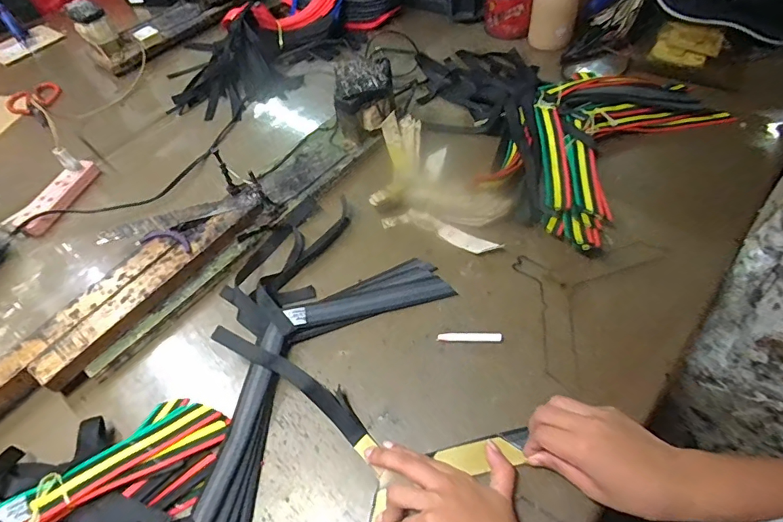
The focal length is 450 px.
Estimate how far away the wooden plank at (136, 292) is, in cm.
55.6
